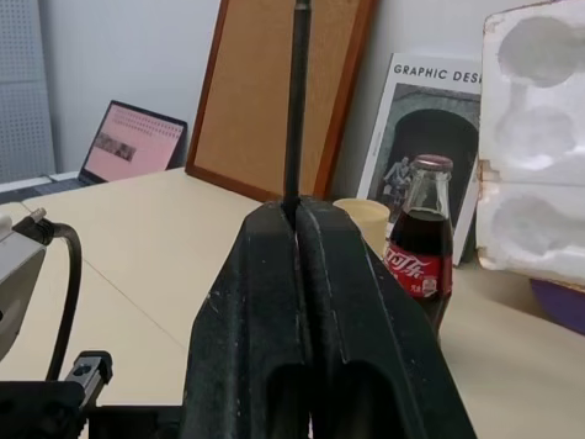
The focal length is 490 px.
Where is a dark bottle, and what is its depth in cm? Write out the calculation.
Pixel: (416, 258)
Endpoints: (389, 243), (451, 243)
Size in pixels = 451 − 389 = 62 px
Actual size ≈ 4.4 cm
Depth = focal length × actual size / size in pixels = 490 × 4.4 / 62 = 34.8 cm
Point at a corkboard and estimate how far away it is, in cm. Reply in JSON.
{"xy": [237, 153], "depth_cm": 81.2}
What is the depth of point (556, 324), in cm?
46.8
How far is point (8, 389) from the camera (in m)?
0.150
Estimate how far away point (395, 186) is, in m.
0.638
